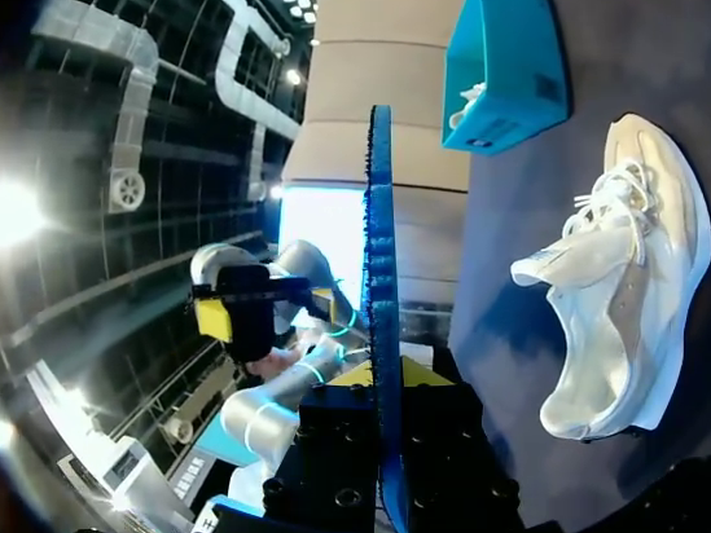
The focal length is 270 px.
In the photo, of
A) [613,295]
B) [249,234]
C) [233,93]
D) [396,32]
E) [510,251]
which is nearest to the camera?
[613,295]

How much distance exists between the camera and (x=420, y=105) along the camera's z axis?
6.451 ft

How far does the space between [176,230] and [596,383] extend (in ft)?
19.702

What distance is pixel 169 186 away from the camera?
4180 millimetres

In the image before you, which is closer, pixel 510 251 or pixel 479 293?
pixel 510 251

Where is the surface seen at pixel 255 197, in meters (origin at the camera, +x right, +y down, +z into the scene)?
(-2.517, -1.683, 6.338)

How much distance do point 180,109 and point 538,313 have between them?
18.830 feet

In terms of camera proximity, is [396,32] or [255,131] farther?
[255,131]

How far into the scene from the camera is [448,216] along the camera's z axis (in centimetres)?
192.8

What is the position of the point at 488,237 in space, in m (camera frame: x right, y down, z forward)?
(0.339, -0.074, 0.636)

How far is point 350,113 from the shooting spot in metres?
2.094

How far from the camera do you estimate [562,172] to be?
0.300m

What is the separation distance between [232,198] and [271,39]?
3.911 m

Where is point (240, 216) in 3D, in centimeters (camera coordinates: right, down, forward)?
(-286.6, -118.9, 623.9)

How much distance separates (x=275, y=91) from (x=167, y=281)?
15.936ft

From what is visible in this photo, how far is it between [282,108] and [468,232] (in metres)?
6.336

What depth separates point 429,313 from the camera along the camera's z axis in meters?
2.183

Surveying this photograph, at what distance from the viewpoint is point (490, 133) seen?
442mm

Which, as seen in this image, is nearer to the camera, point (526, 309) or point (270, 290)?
point (270, 290)

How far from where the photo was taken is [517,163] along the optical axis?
1.517ft

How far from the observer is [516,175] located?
472mm

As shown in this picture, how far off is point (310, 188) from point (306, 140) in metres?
0.541

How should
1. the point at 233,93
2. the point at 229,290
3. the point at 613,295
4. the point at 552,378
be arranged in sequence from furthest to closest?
the point at 233,93 > the point at 552,378 > the point at 229,290 > the point at 613,295
